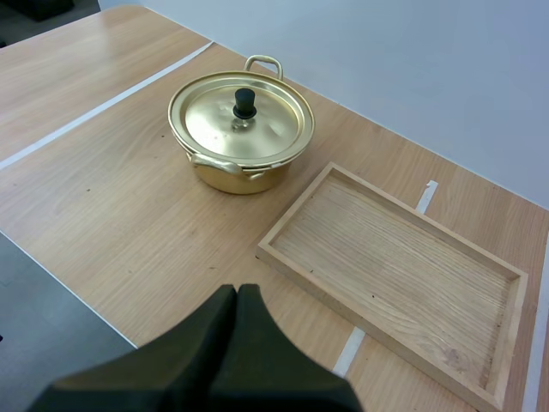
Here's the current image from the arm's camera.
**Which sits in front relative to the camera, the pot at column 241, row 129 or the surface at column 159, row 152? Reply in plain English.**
Of the pot at column 241, row 129 and the surface at column 159, row 152, the lower depth value goes to the pot at column 241, row 129.

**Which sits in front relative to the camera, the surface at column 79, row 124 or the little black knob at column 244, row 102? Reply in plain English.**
Of the surface at column 79, row 124 and the little black knob at column 244, row 102, the lower depth value goes to the little black knob at column 244, row 102.

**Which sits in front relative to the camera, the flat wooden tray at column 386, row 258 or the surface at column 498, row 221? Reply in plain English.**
Of the flat wooden tray at column 386, row 258 and the surface at column 498, row 221, the lower depth value goes to the flat wooden tray at column 386, row 258.

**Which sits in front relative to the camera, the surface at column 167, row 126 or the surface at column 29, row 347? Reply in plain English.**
Of the surface at column 167, row 126 and the surface at column 29, row 347, the lower depth value goes to the surface at column 167, row 126.

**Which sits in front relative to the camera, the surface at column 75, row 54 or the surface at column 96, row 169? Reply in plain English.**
Of the surface at column 75, row 54 and the surface at column 96, row 169, the lower depth value goes to the surface at column 96, row 169.

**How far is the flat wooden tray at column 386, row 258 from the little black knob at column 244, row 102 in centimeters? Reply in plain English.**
Between the flat wooden tray at column 386, row 258 and the little black knob at column 244, row 102, the distance is 23.6 cm.

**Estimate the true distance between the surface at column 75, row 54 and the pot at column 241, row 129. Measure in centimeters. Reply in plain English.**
The 3D distance between the surface at column 75, row 54 and the pot at column 241, row 129 comes to 37.1 cm.

